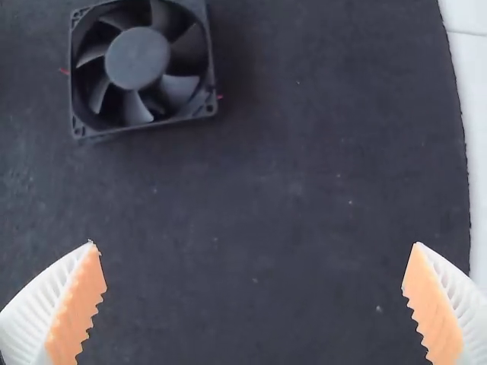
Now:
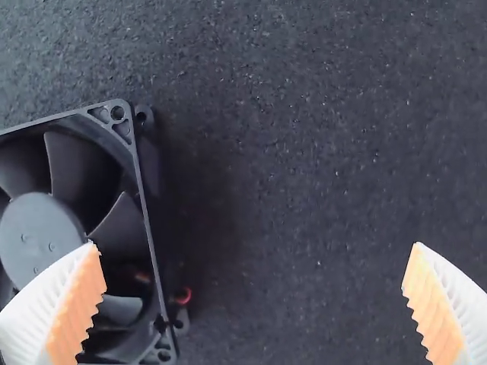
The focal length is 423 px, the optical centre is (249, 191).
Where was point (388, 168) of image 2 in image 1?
[336, 36]
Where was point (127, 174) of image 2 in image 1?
[197, 16]
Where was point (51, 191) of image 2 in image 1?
[151, 25]
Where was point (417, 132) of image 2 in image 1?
[352, 20]
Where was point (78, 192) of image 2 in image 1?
[168, 24]
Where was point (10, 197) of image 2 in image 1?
[121, 30]
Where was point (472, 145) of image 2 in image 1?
[388, 29]
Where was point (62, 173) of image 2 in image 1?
[159, 16]
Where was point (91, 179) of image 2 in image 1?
[176, 19]
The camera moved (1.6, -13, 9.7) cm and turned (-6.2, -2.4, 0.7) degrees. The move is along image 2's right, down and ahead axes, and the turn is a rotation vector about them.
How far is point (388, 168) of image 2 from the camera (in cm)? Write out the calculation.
Same point in image 1: (336, 36)
Lens distortion: too large to triangulate
Depth ~ 15.8 cm
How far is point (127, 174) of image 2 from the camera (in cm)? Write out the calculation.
Same point in image 1: (197, 16)
Lens distortion: too large to triangulate
Depth ~ 13.1 cm
